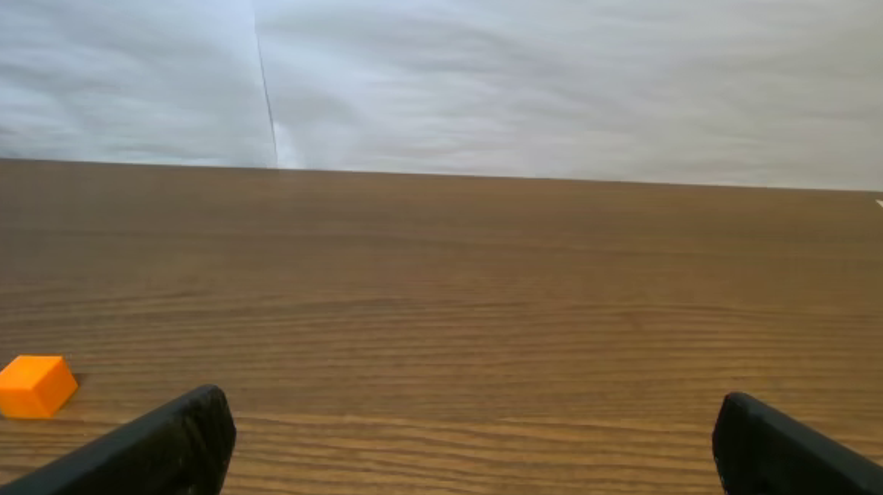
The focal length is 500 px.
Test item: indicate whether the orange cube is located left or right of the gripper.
left
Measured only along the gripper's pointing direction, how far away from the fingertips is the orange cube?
5.5 in
